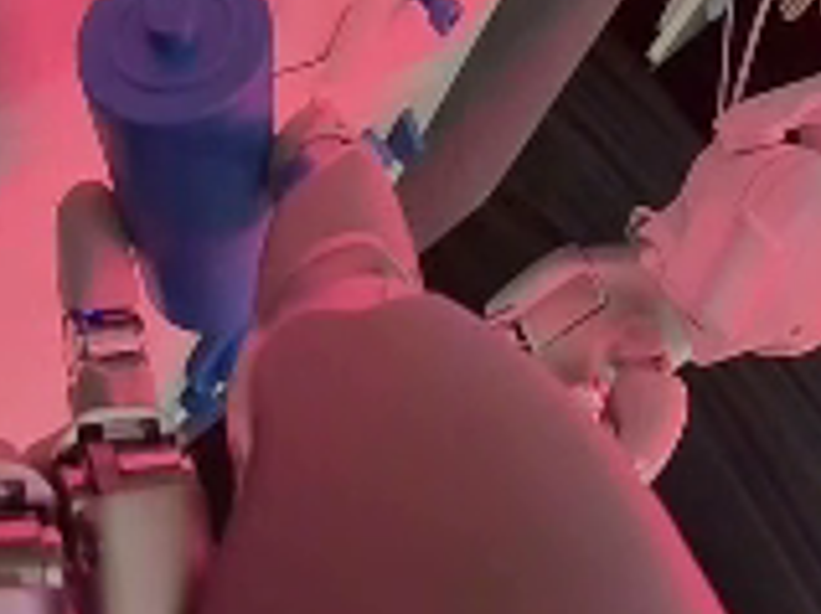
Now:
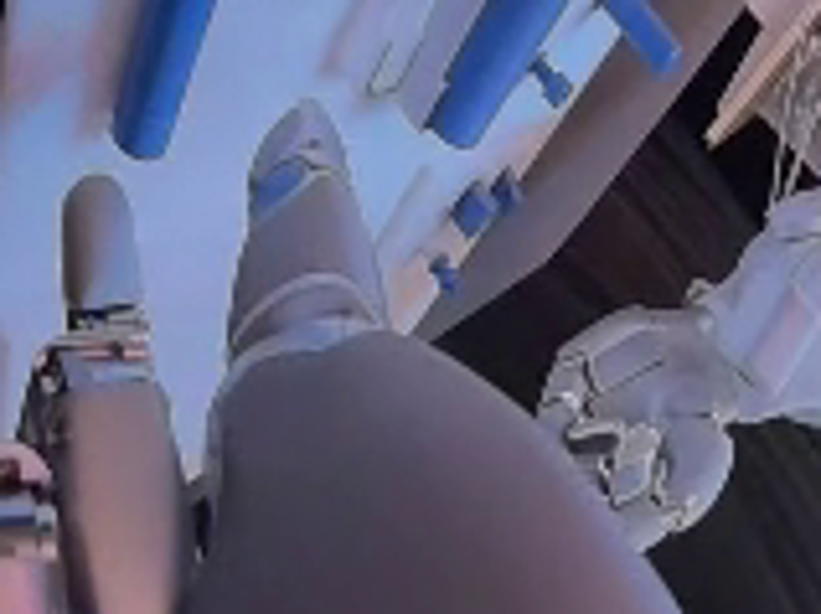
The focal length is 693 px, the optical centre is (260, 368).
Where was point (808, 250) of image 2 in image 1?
[762, 163]
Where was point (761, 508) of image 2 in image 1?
[725, 428]
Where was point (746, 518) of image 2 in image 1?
[710, 441]
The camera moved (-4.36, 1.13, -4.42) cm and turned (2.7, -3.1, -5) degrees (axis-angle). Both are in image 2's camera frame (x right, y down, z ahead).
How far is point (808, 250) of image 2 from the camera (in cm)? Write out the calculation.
Same point in image 1: (762, 163)
Lens distortion: too large to triangulate
Depth by eye ~ 31.4 cm
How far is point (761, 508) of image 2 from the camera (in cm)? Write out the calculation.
Same point in image 1: (725, 428)
Lens distortion: too large to triangulate
Depth by eye ~ 148.3 cm
